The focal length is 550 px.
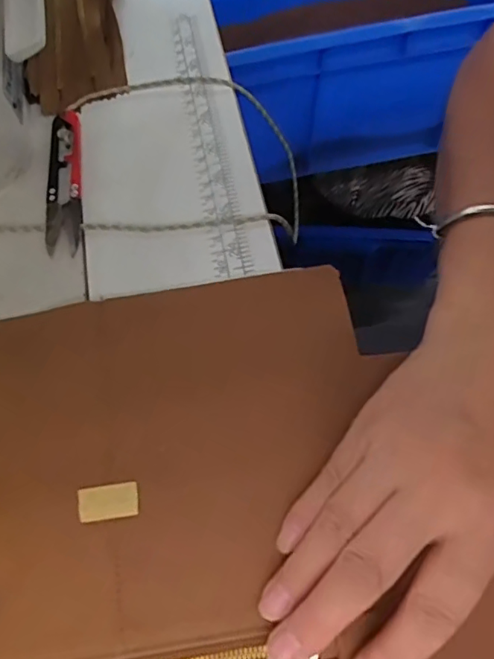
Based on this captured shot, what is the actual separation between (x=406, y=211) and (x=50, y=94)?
52.4cm

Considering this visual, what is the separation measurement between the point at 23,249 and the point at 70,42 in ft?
0.526

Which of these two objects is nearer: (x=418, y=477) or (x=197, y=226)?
(x=418, y=477)

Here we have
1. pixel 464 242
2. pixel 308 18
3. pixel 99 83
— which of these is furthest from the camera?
pixel 308 18

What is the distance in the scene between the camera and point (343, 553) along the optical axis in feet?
0.768

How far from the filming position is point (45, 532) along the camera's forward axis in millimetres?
258

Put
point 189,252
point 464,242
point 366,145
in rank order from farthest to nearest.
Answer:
point 366,145 → point 189,252 → point 464,242

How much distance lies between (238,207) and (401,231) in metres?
0.498

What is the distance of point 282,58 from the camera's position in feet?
1.499

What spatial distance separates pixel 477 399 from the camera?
0.234 metres

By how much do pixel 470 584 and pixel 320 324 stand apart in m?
0.132

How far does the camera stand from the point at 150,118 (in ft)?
1.139

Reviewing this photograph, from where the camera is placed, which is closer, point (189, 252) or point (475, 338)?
point (475, 338)

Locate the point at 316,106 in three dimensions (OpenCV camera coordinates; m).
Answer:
(0.071, -0.229, 0.542)

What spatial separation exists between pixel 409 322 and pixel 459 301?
30.30 inches

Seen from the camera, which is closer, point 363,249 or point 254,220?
point 254,220

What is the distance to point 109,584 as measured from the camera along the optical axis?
0.828 ft

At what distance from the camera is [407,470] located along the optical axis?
0.751ft

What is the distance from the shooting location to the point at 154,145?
1.118 feet

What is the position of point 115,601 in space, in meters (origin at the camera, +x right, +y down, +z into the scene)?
(-0.058, 0.116, 0.250)

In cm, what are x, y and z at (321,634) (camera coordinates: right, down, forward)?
(2.8, 11.7, 22.9)

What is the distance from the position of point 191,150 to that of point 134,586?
0.245 m

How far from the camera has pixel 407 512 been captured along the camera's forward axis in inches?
8.88
